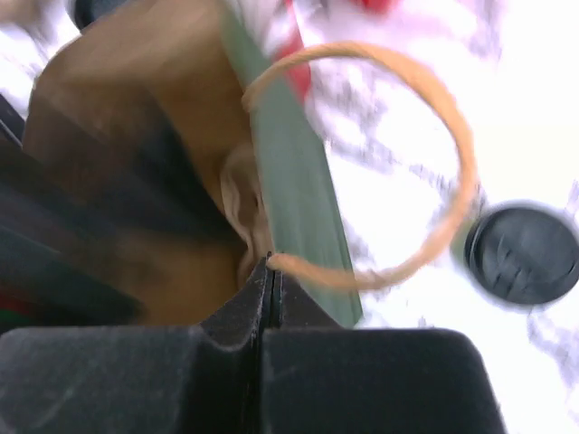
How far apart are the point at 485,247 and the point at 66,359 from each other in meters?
0.312

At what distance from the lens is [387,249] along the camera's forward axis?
0.414 meters

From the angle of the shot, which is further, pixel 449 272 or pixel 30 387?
pixel 449 272

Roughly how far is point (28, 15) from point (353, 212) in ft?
1.613

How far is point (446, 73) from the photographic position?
0.400 metres

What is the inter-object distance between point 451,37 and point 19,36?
559mm

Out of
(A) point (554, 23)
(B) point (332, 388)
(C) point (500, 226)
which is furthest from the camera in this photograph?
(A) point (554, 23)

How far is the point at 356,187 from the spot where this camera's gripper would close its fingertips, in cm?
28.7

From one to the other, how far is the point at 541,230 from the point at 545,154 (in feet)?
0.499

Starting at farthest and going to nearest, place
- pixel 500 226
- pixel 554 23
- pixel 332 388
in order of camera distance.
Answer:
pixel 554 23 → pixel 500 226 → pixel 332 388

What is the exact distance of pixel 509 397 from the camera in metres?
0.398

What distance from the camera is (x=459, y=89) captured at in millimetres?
398

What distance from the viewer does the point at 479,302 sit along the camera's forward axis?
0.401 m

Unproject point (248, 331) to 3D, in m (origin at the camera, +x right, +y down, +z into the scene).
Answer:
(-0.009, 0.024, 0.076)

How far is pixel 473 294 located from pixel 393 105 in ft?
0.770

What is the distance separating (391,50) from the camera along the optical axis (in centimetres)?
40.7

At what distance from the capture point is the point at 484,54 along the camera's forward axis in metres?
0.394

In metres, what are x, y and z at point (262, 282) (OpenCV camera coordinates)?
(-0.009, 0.020, 0.114)

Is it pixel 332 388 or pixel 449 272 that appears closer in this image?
pixel 332 388

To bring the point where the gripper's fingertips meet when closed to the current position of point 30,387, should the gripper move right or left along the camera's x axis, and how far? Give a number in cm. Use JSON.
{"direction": "left", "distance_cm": 1.7}

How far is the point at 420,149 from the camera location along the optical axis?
1.333 ft

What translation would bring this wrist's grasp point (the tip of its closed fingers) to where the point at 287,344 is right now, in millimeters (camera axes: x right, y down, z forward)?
(6, -8, -116)

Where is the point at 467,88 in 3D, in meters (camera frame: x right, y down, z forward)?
(0.198, -0.148, 0.397)

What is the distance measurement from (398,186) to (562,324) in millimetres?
235

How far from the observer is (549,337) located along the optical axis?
0.391 m

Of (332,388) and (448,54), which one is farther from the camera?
(448,54)

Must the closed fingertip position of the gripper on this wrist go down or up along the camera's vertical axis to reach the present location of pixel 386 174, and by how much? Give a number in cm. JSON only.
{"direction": "up", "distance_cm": 7.1}
